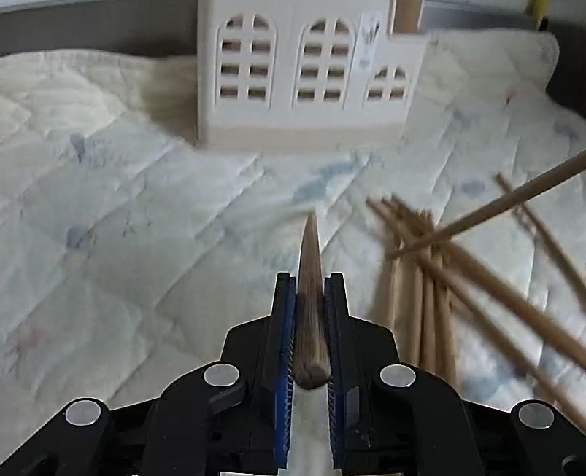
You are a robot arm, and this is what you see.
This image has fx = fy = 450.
Q1. Let me know the depth of the spot at <249, 238>. Answer in inches.
A1. Roughly 11.5 in.

Q2. From where this photo was taken, how far away is the spot at <583, 410>? Answer in inches.
A2. Close to 8.1 in.

Q3. Range to the spot at <465, 261>? Answer in inches.
A3. About 11.1 in.

Q4. Is it the spot at <43, 345> or the spot at <187, 63> that's farther from the camera?
A4. The spot at <187, 63> is the farther one.

